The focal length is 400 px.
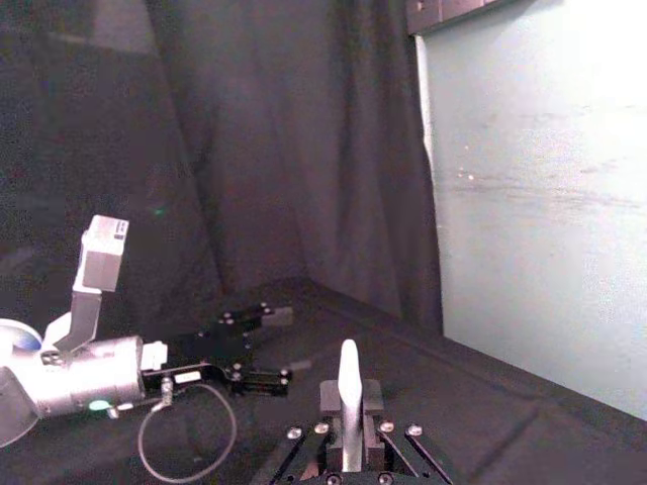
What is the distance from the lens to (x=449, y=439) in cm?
39.4

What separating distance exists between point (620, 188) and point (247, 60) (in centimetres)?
68.3

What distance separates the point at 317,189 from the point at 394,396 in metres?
0.52

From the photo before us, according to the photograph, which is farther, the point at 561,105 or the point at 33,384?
the point at 561,105

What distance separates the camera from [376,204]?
2.978 feet

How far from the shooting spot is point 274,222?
2.878 feet

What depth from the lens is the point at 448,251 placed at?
36.20 inches

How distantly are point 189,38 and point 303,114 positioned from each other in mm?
254

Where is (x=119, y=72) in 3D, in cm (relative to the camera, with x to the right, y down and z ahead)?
(-35.2, -29.7, 68.5)

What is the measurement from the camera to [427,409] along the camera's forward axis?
1.431ft

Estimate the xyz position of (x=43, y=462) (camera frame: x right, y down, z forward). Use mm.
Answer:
(-314, 247, 444)

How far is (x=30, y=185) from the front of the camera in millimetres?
671

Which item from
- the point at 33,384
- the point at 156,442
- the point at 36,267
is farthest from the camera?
the point at 36,267

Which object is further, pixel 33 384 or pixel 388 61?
pixel 388 61

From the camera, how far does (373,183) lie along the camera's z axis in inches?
35.23

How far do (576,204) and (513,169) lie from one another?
0.419 feet

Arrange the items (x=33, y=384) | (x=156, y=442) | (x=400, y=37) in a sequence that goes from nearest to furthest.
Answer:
(x=33, y=384)
(x=156, y=442)
(x=400, y=37)

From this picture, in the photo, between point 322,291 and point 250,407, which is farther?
point 322,291

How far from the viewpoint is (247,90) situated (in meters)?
0.79

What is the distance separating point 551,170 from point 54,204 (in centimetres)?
86.9

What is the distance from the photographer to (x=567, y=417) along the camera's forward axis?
39.0 centimetres

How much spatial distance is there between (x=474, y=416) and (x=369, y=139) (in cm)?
61.3

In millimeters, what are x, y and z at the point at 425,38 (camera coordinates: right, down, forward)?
(213, -425, 822)
